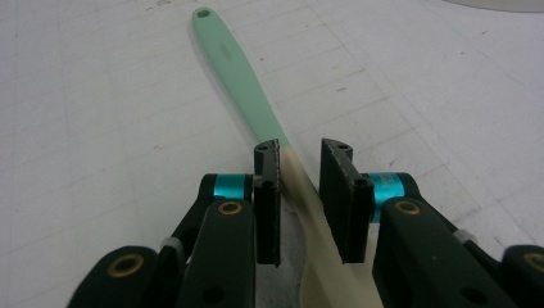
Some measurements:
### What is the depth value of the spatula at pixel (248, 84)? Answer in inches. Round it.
5 inches

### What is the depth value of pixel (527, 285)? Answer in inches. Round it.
2 inches

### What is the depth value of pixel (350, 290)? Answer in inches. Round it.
3 inches

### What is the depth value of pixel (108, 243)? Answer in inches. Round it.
4 inches

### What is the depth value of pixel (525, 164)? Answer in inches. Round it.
4 inches

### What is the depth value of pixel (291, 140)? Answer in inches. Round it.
5 inches

